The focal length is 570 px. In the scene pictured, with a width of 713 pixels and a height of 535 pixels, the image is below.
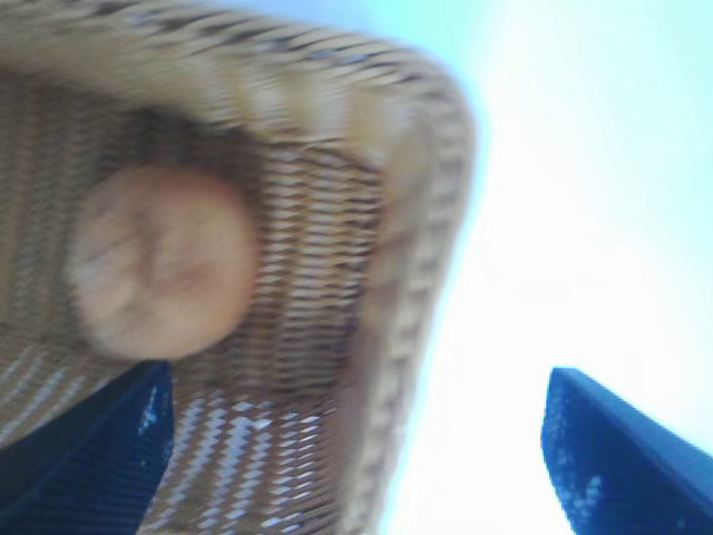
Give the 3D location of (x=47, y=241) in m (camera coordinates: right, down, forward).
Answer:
(-0.151, -0.007, 0.279)

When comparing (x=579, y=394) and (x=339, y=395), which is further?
(x=339, y=395)

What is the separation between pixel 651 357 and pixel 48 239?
292 mm

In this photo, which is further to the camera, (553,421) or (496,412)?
(496,412)

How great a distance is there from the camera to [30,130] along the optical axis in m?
0.27

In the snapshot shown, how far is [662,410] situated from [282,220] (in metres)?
0.20

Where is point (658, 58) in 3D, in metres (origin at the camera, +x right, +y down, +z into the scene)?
(0.134, -0.088, 0.258)

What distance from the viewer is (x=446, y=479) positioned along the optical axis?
0.28 m

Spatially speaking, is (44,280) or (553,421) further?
(44,280)

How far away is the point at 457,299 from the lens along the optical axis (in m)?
0.27

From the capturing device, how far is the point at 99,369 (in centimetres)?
28.4

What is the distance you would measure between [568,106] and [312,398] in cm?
18.3

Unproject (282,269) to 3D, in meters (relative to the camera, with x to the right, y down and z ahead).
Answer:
(-0.038, 0.007, 0.277)

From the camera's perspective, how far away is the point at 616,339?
26.9 centimetres

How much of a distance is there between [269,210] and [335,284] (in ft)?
0.16

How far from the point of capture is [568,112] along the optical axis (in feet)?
0.86

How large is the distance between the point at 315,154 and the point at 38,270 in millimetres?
147

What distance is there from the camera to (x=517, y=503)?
28.2 cm

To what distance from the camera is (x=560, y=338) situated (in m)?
0.27

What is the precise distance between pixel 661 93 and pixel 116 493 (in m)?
0.26

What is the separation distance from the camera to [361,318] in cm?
27.7
